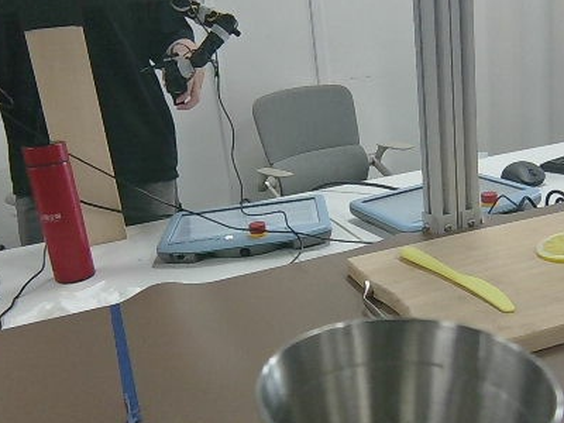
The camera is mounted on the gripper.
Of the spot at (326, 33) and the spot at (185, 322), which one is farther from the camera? the spot at (326, 33)
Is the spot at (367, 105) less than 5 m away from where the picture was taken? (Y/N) Y
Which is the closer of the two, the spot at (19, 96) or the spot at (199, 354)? the spot at (199, 354)
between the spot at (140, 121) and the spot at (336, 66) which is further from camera the spot at (336, 66)
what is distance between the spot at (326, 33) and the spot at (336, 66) 0.14 m
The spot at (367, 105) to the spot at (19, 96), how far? 1.63 m
